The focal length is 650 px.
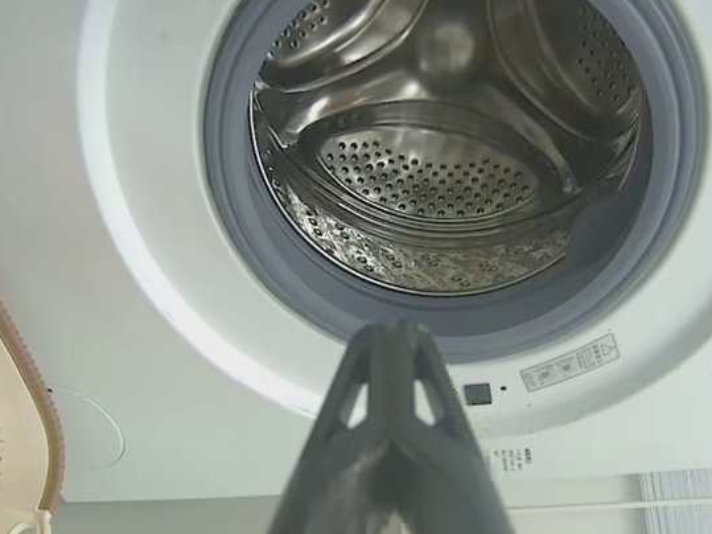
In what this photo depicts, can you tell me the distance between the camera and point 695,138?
1.368 feet

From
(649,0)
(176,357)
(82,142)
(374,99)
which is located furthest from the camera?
(374,99)

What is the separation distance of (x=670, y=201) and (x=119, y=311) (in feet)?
1.44

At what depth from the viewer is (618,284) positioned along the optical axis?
1.589ft

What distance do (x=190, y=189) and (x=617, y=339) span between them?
0.36 m

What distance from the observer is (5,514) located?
1.663ft

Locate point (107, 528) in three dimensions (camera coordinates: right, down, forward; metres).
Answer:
(-0.312, 0.329, 0.812)

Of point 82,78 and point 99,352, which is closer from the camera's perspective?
point 82,78

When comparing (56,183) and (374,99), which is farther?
(374,99)

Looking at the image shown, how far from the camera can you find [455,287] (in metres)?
0.57

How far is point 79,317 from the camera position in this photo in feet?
1.83

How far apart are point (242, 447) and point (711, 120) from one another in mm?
477

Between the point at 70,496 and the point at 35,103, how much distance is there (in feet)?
1.44

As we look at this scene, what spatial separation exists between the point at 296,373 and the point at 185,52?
277 millimetres

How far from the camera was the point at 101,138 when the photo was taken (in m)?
0.48

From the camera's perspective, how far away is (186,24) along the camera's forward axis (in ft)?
1.45

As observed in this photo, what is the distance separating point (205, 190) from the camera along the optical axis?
0.50m

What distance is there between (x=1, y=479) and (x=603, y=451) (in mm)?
504

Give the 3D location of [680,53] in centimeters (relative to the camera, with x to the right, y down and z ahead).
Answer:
(20.2, -13.3, 39.5)

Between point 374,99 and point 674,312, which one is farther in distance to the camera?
point 374,99

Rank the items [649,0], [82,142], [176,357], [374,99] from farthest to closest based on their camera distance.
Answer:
[374,99], [176,357], [82,142], [649,0]

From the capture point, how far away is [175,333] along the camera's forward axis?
55.1 centimetres

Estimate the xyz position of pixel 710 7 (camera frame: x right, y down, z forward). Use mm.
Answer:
(213, -157, 382)
